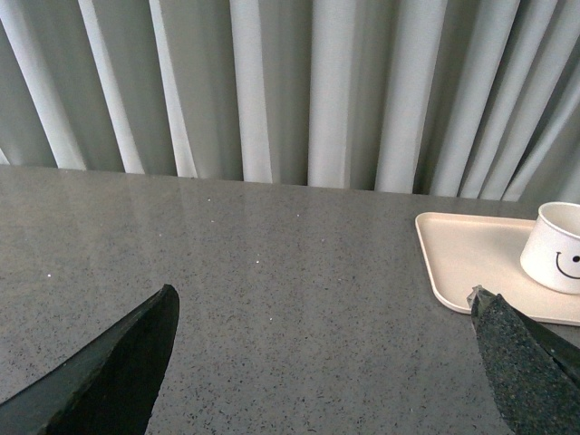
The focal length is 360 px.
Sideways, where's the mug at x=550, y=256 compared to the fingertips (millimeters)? right 298 mm
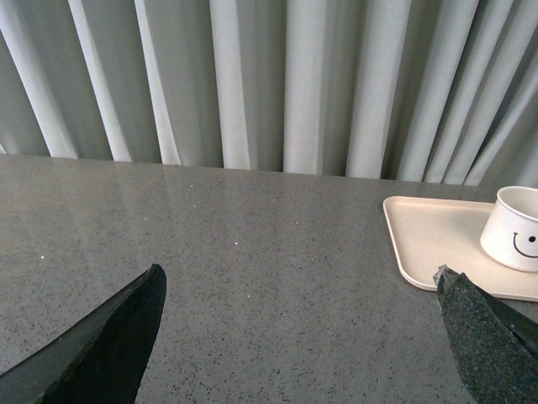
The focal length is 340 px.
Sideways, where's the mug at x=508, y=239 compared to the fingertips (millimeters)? right 297 mm
